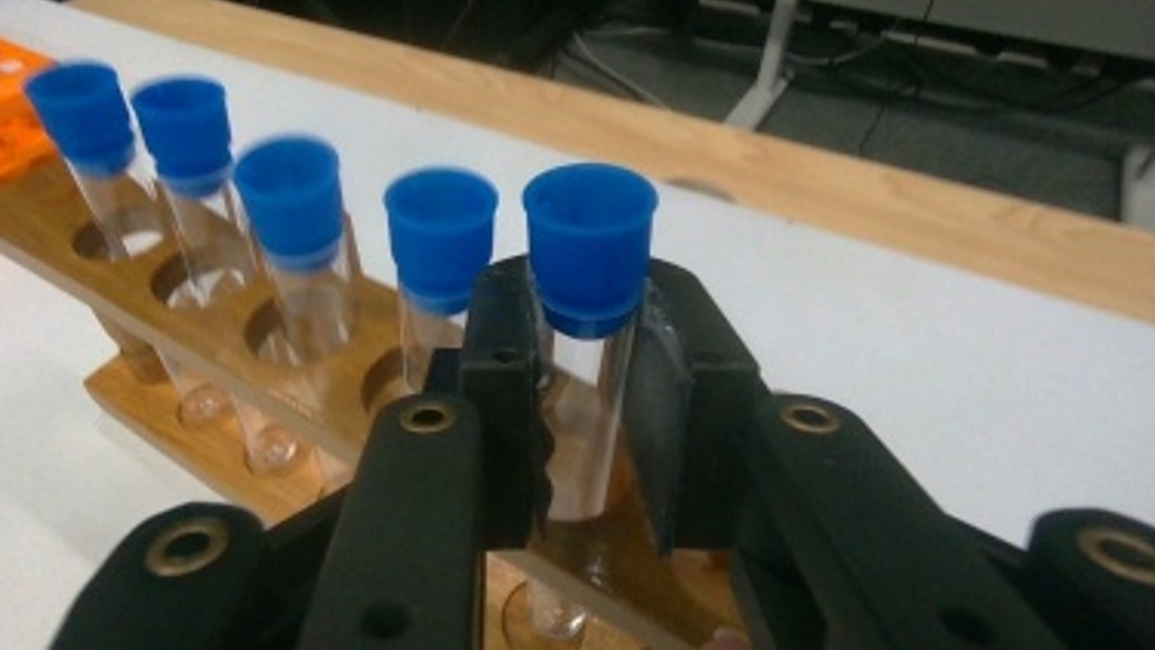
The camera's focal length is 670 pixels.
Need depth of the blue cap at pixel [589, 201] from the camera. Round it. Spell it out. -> seven centimetres
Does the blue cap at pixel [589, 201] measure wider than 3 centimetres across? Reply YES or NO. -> NO
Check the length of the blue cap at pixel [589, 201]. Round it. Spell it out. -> two centimetres
